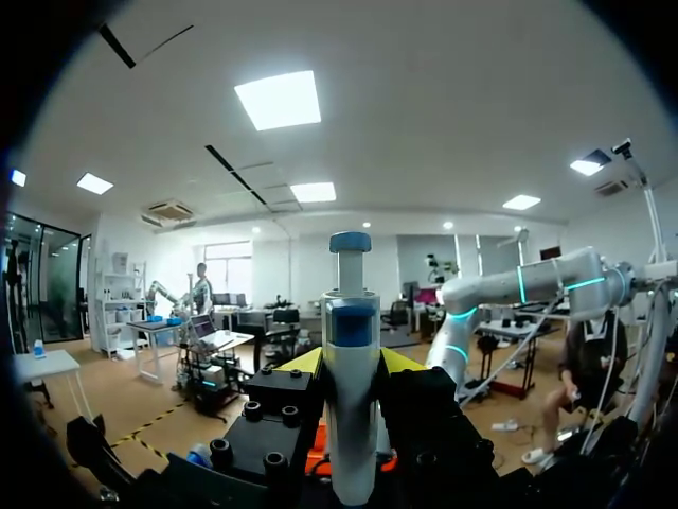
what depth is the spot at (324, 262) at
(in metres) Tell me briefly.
From the lens, the spot at (324, 262) is about 5.207 metres away.
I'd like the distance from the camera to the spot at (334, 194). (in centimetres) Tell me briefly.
From the lens, the spot at (334, 194) is about 322.7 centimetres away.
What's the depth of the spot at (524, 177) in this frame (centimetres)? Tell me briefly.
In camera coordinates, the spot at (524, 177) has a depth of 234.1 centimetres.
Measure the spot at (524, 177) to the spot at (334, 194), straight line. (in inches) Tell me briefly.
The spot at (524, 177) and the spot at (334, 194) are 114.7 inches apart.
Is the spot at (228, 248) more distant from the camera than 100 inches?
yes
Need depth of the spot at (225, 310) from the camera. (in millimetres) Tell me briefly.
Measured from the camera, the spot at (225, 310) is 4886 millimetres away.
